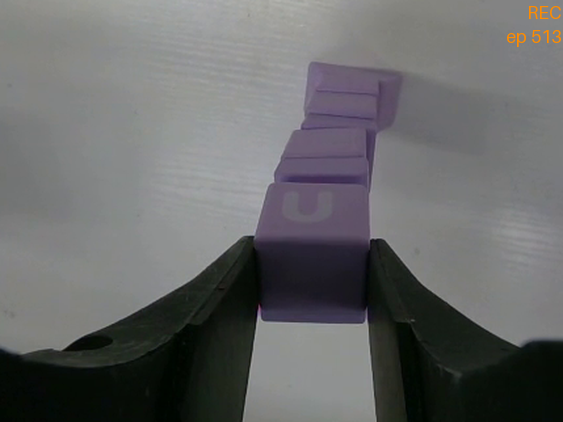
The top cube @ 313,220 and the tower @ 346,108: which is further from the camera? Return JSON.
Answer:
{"answer": "tower"}
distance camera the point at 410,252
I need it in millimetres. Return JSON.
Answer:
{"answer_mm": 331}
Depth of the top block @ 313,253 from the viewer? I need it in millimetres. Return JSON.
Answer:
{"answer_mm": 133}
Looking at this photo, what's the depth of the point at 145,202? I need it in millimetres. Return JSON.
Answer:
{"answer_mm": 347}
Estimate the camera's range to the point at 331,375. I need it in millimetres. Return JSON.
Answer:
{"answer_mm": 388}
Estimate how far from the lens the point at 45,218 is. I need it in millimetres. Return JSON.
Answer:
{"answer_mm": 366}
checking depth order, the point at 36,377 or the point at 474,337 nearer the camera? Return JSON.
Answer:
{"answer": "point at 36,377"}
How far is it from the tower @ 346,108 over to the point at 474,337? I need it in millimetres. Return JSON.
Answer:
{"answer_mm": 155}
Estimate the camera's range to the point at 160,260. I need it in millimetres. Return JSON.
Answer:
{"answer_mm": 366}
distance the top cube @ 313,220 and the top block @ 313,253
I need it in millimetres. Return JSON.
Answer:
{"answer_mm": 10}
